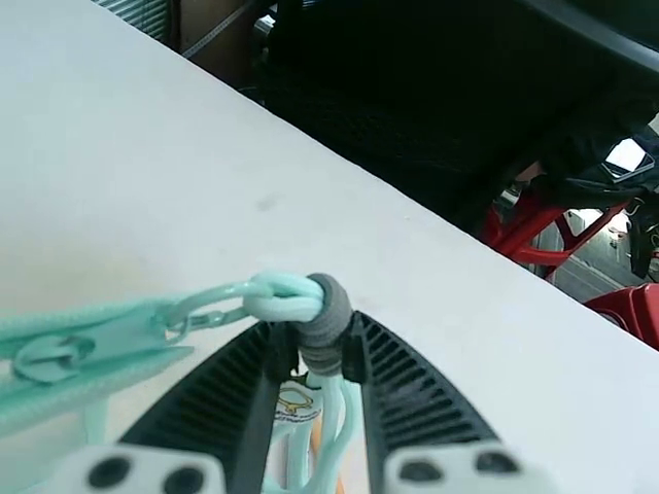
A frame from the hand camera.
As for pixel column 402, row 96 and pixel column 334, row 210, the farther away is pixel column 402, row 96.
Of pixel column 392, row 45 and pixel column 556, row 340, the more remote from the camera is pixel column 392, row 45.
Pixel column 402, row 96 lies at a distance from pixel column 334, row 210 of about 25.0 cm.
